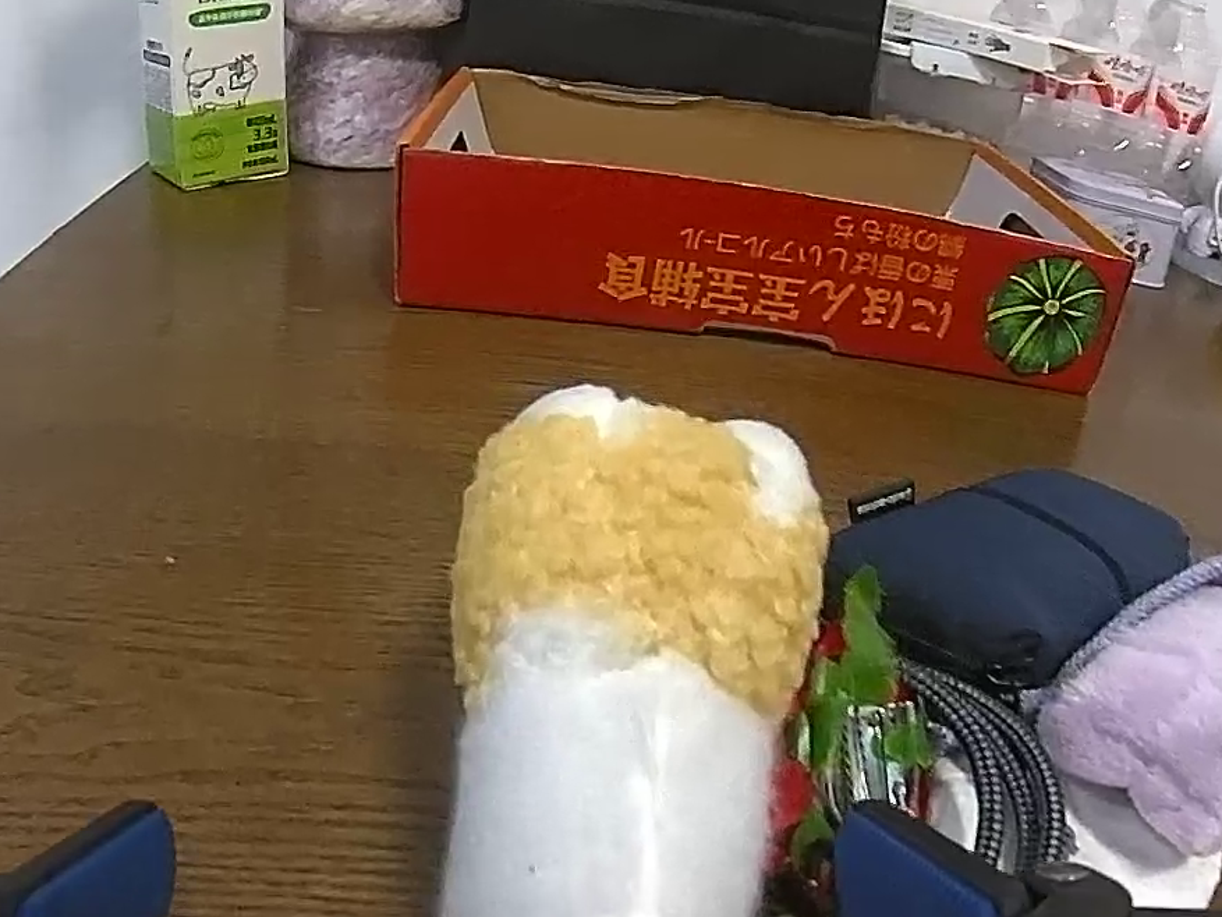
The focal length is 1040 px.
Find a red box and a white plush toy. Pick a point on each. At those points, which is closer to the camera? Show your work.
Red box: at (538, 199), depth ~ 40.3 cm
White plush toy: at (638, 551), depth ~ 14.7 cm
Compare the depths: 14.7 < 40.3
Closer to the camera: white plush toy
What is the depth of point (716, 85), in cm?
58.2
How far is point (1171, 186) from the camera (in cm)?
64.3
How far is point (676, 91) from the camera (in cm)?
58.7
